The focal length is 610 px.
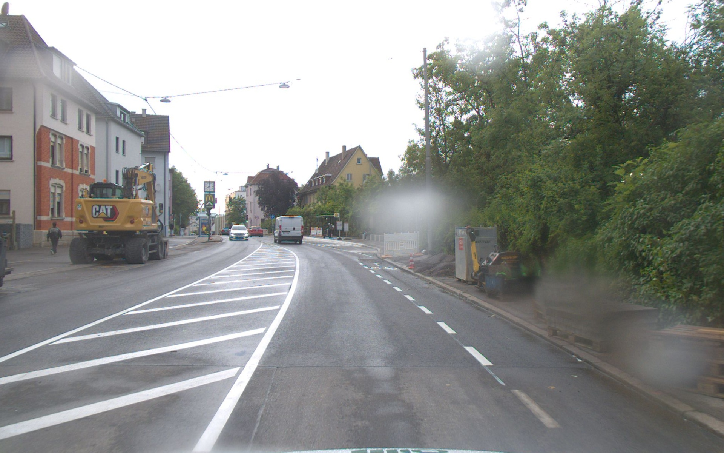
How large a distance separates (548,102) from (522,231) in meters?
4.94

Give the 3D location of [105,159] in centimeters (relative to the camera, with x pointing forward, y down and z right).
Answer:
(5236, -521, -2256)

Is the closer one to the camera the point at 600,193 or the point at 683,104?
the point at 600,193

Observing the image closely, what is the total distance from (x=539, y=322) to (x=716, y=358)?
160 inches

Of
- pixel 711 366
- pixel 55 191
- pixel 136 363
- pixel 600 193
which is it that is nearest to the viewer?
pixel 711 366

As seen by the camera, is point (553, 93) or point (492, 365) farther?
point (553, 93)

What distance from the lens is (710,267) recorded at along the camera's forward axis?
23.8 feet

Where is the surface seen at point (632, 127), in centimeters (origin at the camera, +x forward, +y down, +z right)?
(1401, -210, 608)

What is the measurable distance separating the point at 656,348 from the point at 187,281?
1325cm

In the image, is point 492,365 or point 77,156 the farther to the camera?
point 77,156

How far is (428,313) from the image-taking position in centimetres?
1079

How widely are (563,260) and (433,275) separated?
19.4 ft

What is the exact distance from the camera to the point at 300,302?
1212 cm

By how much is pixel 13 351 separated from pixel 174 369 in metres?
2.35

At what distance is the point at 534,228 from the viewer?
1518 centimetres

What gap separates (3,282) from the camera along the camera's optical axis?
13.4m

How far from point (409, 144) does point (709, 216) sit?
3804 cm

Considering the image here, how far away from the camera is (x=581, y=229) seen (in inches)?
514

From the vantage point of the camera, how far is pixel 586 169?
554 inches

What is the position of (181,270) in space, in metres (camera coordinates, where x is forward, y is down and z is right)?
(20.58, 1.55, -6.29)

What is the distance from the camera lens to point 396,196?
2147 inches

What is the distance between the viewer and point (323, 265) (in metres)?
23.5

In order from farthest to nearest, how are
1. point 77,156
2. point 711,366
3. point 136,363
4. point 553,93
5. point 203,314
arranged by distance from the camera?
1. point 77,156
2. point 553,93
3. point 203,314
4. point 136,363
5. point 711,366
